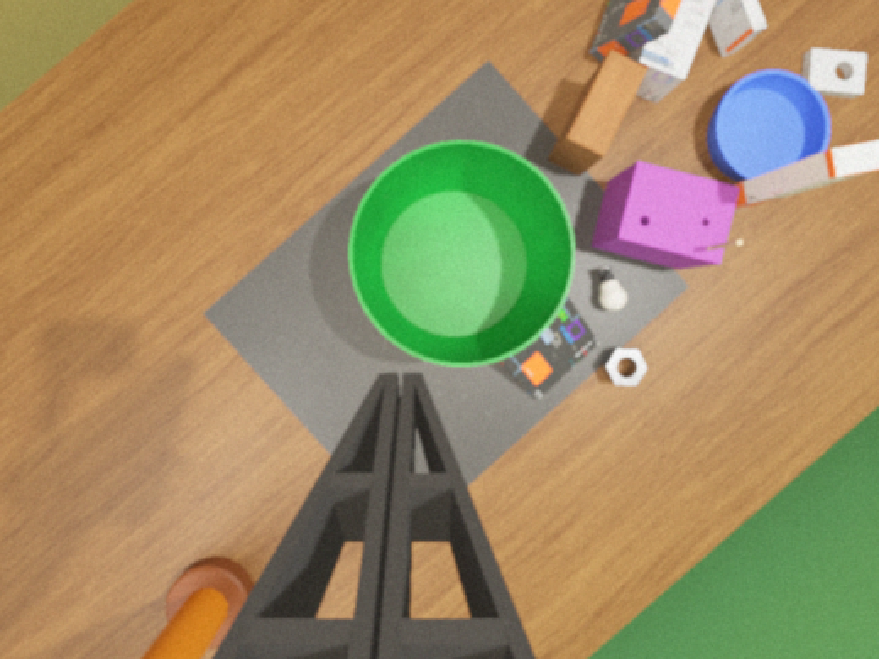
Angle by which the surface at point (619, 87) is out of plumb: 90°
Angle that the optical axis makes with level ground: 86°
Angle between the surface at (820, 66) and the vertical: 89°
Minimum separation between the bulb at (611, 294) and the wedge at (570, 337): 28 mm
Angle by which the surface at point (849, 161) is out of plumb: 90°
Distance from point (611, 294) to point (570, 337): 62 mm
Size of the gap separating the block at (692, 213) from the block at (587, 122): 31 mm
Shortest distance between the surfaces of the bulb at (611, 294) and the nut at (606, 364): 42 mm
